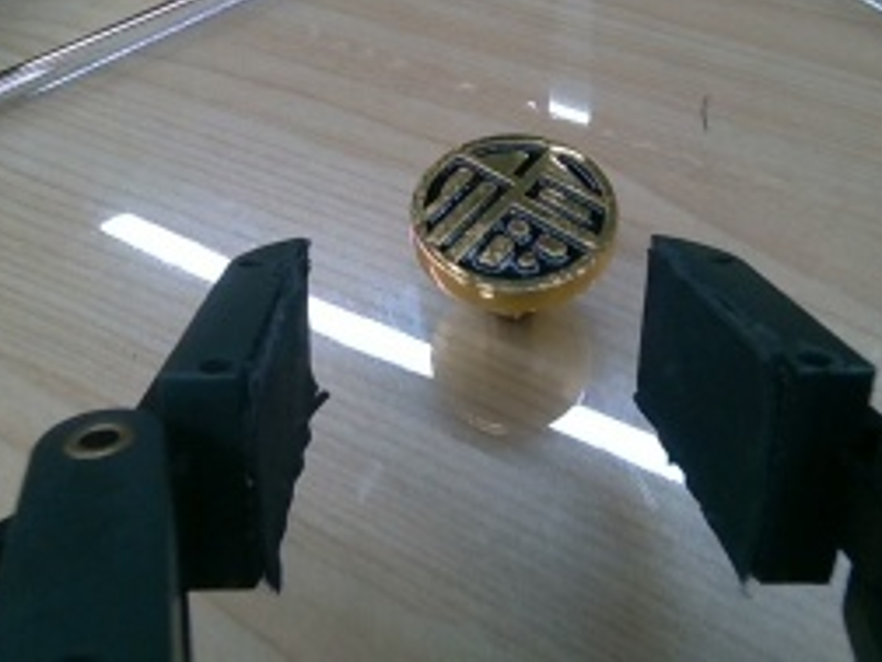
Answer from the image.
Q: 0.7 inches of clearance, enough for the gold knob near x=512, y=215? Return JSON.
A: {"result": false}
